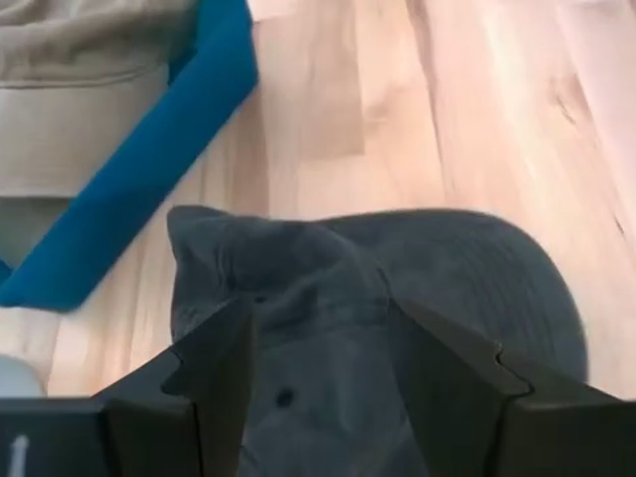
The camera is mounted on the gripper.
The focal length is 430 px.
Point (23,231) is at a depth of 26.6cm.
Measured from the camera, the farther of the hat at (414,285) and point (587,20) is point (587,20).
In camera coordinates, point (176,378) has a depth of 6.2cm.
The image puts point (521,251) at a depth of 21.7cm.
